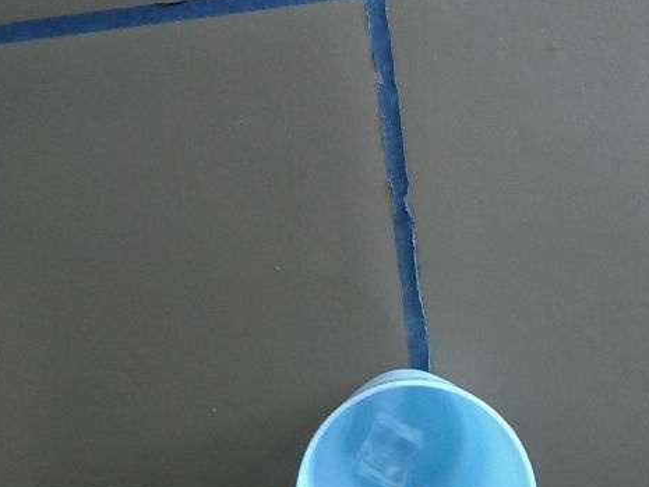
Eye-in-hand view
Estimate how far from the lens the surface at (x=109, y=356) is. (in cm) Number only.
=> 30.5
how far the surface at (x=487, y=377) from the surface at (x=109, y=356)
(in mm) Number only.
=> 172
